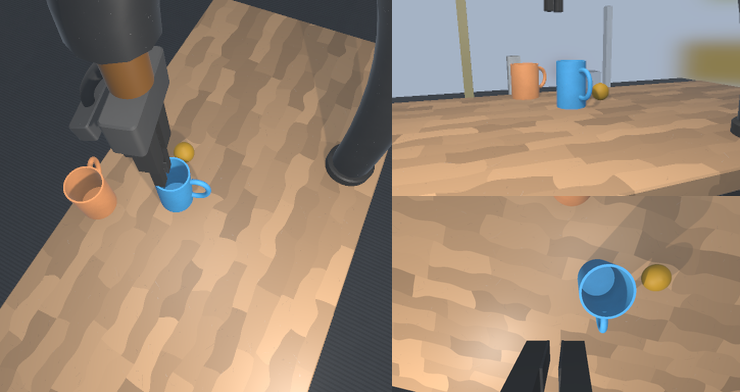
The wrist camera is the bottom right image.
1. Would the tool's pointing direction hit within 3.2 centimetres of the mug at x=605, y=291? (yes/no)
no
2. wrist view, fingers at the ball, up or down?
up
3. Question for the scene: gripper goes 30 centimetres ahead in its facing direction — is the ball still beyond it? (yes/no)
no
4. Along the gripper's forward direction, how far do the fingertips have left to the mug at x=605, y=291 (cm)?
19.4 centimetres
5. Must the jaws be moved left so they line up with the ball? (yes/no)
no
